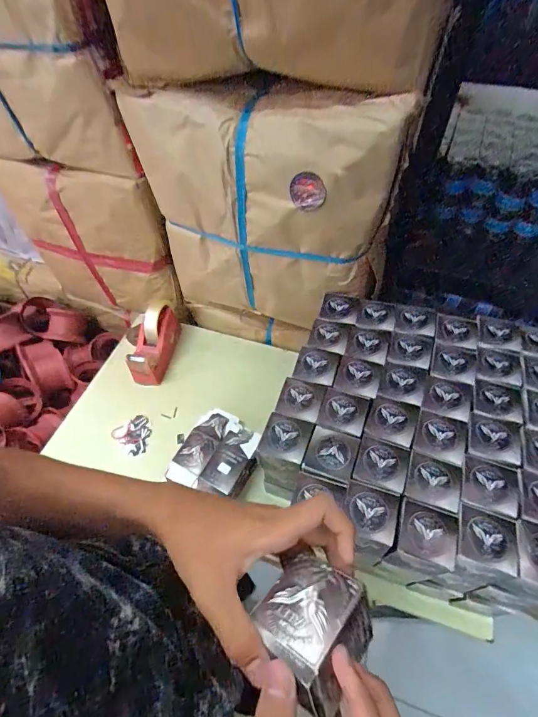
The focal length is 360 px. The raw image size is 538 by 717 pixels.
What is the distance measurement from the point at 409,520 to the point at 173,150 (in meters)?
0.593

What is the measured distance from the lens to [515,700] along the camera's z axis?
111.4 centimetres

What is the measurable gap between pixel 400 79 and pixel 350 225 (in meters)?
0.170

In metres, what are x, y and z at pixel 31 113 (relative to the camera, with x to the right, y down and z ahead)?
(-0.376, -0.388, 0.576)

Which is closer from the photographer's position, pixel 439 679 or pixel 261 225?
pixel 261 225

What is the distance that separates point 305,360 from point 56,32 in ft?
1.732

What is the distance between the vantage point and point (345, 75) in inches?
16.47

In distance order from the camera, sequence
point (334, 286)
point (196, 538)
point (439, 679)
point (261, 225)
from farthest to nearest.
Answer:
1. point (439, 679)
2. point (334, 286)
3. point (261, 225)
4. point (196, 538)

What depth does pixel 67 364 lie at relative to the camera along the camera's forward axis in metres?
0.912

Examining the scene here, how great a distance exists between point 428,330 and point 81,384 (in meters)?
0.760

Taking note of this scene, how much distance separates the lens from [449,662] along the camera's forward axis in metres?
1.277

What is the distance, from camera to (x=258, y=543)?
0.267 m

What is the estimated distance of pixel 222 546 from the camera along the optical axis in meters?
0.266

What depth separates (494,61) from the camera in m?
0.456

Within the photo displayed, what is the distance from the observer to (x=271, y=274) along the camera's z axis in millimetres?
625

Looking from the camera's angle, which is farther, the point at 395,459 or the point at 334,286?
the point at 334,286

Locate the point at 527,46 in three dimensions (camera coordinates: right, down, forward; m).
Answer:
(0.317, -0.382, 0.446)

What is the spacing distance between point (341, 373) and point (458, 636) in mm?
1387

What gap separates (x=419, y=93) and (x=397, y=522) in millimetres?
466

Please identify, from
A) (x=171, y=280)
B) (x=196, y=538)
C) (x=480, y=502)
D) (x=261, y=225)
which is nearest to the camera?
(x=196, y=538)

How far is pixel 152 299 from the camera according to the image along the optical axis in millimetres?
826

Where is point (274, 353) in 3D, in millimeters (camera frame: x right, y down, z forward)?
(13, -10, 795)

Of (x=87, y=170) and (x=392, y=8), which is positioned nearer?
(x=392, y=8)
